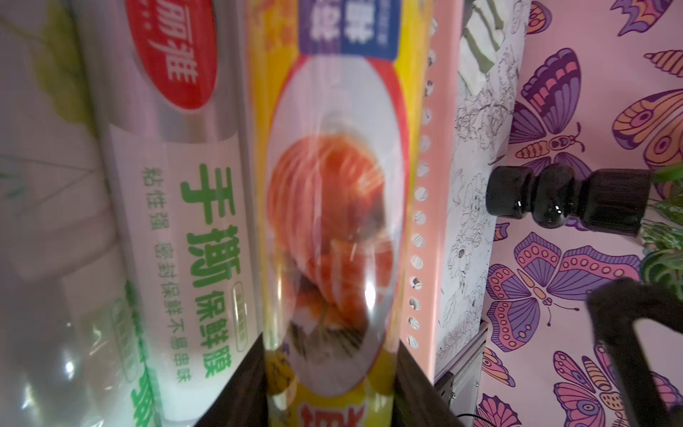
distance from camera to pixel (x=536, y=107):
48.9 centimeters
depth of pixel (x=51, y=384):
7.3 centimeters
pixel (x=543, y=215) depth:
38.3 centimeters
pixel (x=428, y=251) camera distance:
15.7 centimeters
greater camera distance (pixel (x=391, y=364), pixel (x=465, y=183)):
pixel (x=465, y=183)
